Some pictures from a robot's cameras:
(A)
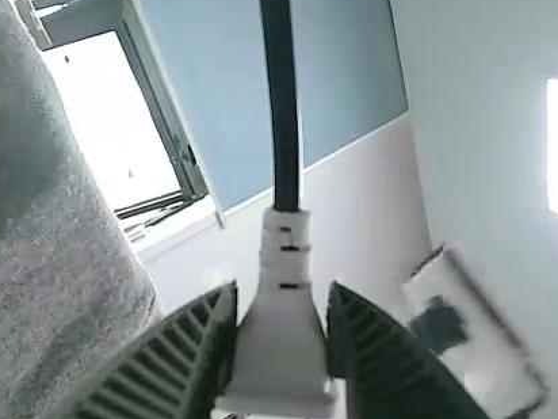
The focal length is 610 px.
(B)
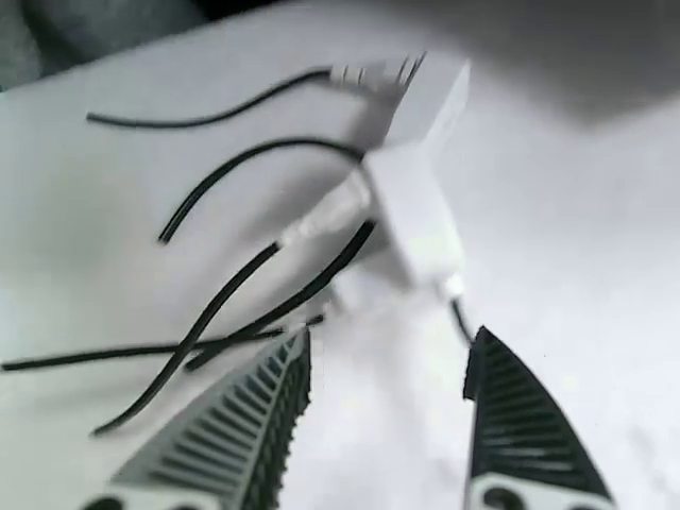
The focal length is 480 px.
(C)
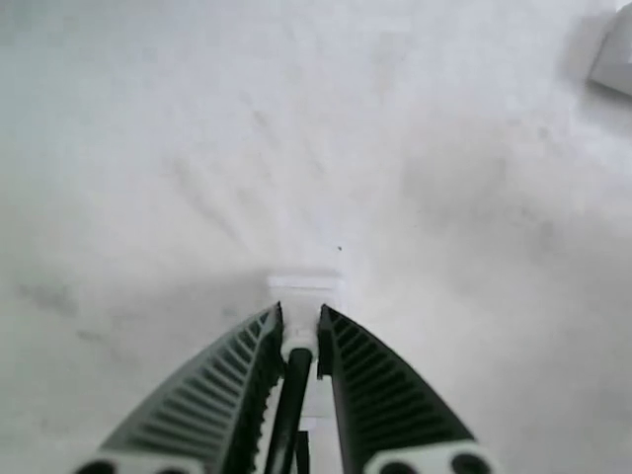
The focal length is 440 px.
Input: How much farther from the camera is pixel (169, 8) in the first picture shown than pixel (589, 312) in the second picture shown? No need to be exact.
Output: 7 ft
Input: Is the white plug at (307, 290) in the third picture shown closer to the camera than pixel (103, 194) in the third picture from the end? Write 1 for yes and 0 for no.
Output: 1
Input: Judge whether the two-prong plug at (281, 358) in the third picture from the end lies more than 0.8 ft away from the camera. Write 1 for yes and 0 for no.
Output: 0
